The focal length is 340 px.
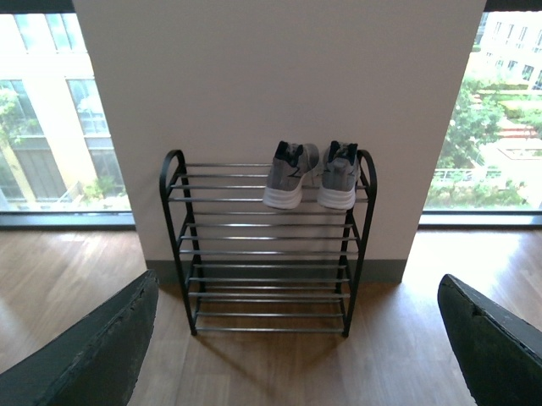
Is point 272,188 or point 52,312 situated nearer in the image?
point 272,188

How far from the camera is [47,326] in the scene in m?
1.009

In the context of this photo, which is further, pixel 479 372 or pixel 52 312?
pixel 52 312

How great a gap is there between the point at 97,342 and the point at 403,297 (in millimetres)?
1211

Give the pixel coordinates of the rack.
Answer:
[267, 255]

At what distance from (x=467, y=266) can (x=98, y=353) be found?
1440 millimetres

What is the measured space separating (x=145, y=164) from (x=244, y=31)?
0.404 meters

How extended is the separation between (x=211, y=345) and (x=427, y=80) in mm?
875

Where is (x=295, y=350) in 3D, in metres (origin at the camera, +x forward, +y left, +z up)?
(0.960, -0.068, -0.411)

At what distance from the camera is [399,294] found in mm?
1150

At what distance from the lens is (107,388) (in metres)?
0.075

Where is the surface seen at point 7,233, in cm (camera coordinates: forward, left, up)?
(144.0, 113.8, -11.2)

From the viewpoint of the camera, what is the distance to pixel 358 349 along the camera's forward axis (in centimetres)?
97.3

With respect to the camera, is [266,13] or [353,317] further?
[353,317]

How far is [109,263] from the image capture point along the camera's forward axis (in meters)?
1.266

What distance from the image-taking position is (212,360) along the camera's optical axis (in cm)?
92.4

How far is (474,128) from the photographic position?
133.9 centimetres

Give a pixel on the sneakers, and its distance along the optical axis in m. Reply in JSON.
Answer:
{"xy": [288, 178], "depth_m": 0.748}

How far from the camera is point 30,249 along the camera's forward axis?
1.336 m
